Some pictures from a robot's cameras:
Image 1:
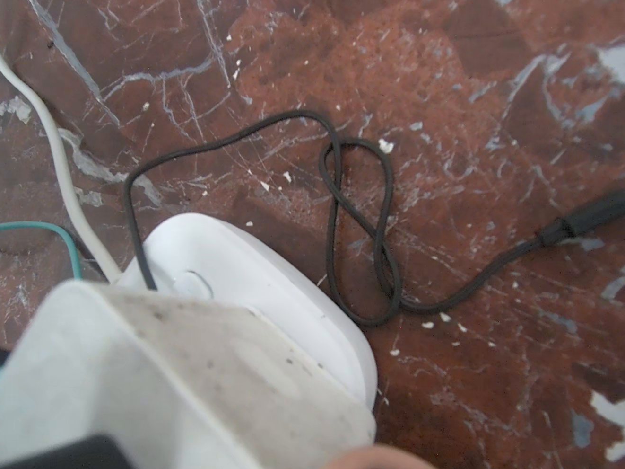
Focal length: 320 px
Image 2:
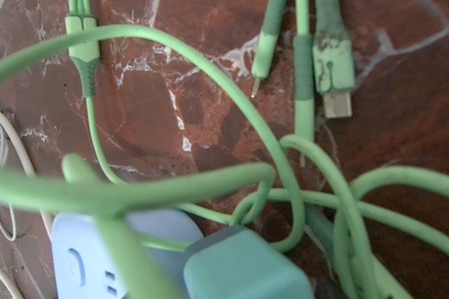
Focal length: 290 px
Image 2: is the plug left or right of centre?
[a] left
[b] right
b
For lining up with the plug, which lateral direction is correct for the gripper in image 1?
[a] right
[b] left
a
